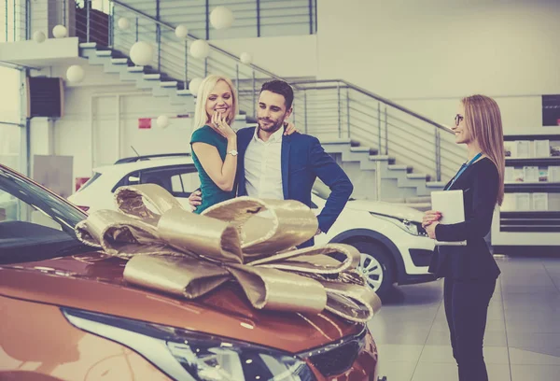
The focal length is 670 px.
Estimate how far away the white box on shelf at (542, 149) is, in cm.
1010.2
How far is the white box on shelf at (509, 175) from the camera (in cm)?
1014.1
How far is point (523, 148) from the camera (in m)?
10.141
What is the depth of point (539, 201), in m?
9.969
